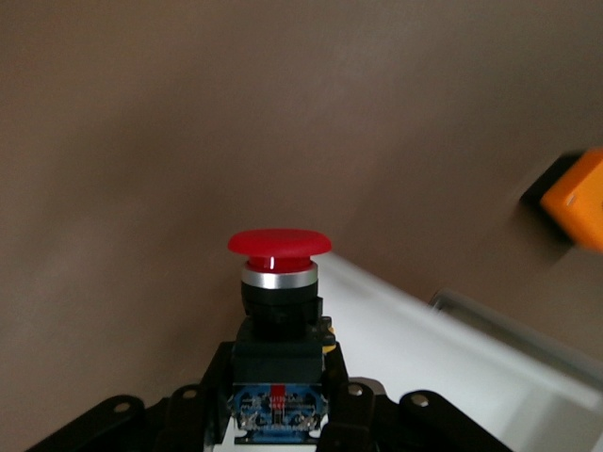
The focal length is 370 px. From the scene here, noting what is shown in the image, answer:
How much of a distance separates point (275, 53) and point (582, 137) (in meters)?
0.351

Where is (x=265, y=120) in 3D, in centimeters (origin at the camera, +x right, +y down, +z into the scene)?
(-3.9, -11.0, 37.3)

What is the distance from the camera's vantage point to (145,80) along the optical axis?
14.05 inches

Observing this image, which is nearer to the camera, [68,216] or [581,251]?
[68,216]

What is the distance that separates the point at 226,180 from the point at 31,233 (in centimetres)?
20.3

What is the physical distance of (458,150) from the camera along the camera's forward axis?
1.293 feet

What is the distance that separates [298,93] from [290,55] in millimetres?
39

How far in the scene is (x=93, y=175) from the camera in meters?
0.363

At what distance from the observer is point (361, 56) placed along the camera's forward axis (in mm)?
373

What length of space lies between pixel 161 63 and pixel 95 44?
0.063 m

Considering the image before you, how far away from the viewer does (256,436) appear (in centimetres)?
13.3

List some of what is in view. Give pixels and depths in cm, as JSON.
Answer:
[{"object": "red-capped button", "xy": [279, 311], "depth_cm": 13.2}]

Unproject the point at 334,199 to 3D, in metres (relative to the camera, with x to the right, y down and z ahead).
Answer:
(0.033, -0.030, 0.390)

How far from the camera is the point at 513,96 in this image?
1.287ft

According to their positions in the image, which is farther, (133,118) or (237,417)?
(133,118)

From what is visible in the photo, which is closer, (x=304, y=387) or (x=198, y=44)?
(x=304, y=387)

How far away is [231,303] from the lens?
1.288 ft

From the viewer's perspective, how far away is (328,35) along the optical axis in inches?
14.47
